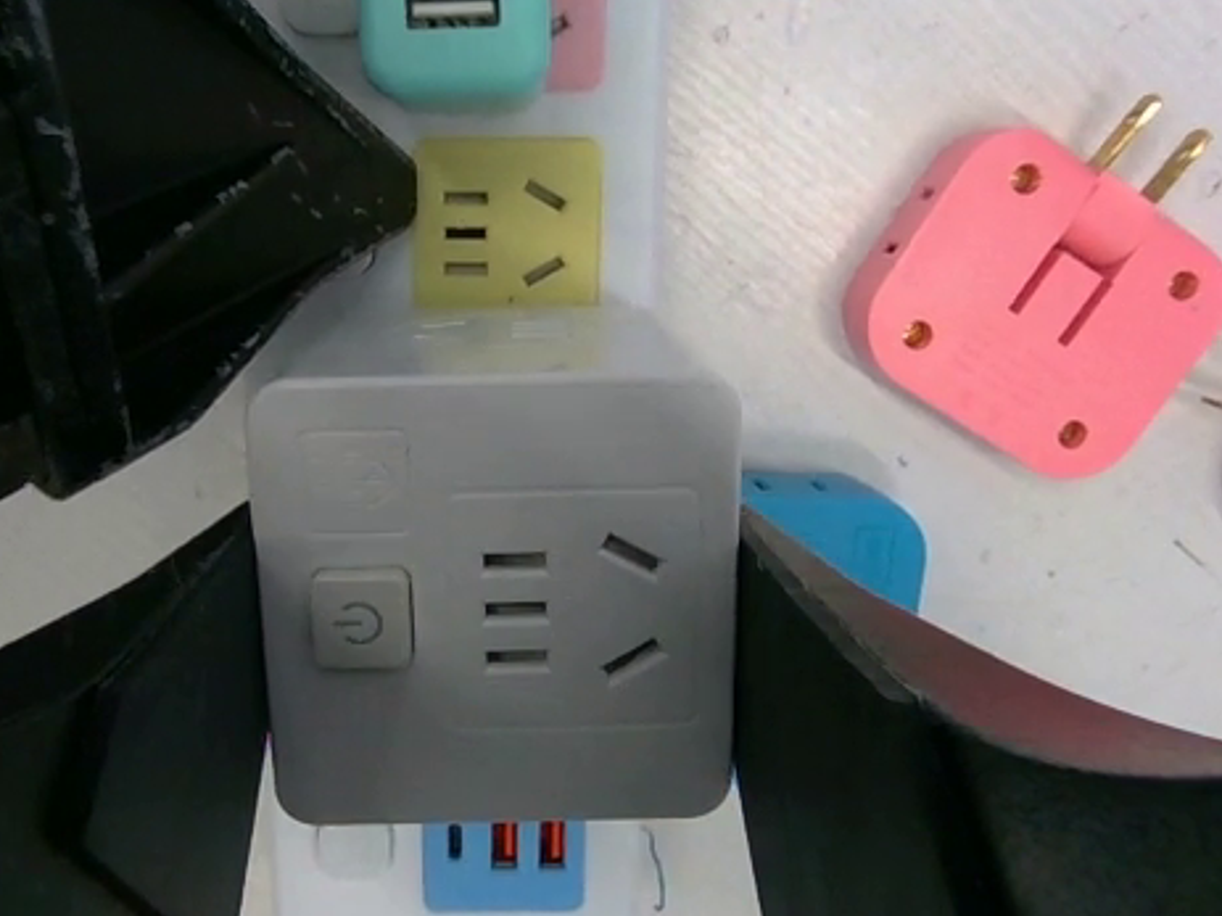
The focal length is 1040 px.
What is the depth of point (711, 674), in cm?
12.7
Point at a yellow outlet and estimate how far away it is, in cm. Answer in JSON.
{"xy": [510, 225], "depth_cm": 18.4}
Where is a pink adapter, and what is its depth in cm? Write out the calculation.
Position in the image: (1038, 296)
Edge pixels: (929, 168), (1194, 363)
Apparent size = √((1194 − 929)² + (363 − 168)²) = 329 px
Real size ≈ 6.7 cm
Distance = focal length × real size ÷ apparent size = 1040 × 6.7 ÷ 329 = 21.2 cm
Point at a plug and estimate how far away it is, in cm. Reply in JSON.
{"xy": [489, 613], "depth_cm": 12.6}
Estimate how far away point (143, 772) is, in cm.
9.0
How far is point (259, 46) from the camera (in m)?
0.132
